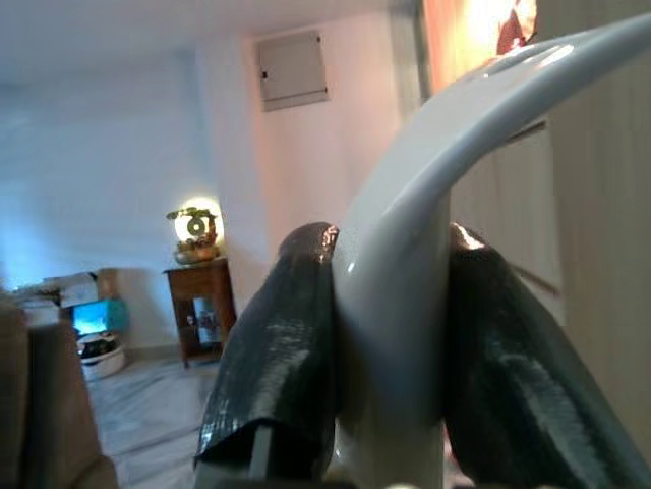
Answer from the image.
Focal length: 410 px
### Which of the surface at (555, 327) and the surface at (537, 174) is at the greater distance from the camera?
the surface at (537, 174)

### Tell me the distance from the camera to the surface at (597, 74). [centimeters]
roughly 6.8 cm

### In this image, which is closer: the surface at (564, 262) or the surface at (17, 331)?
the surface at (564, 262)

### Depth to the surface at (470, 274), please. [centimeters]
roughly 6.5 cm

### Could you estimate how far the surface at (427, 294) is from the camera, in centimeters?
roughly 6.1 cm

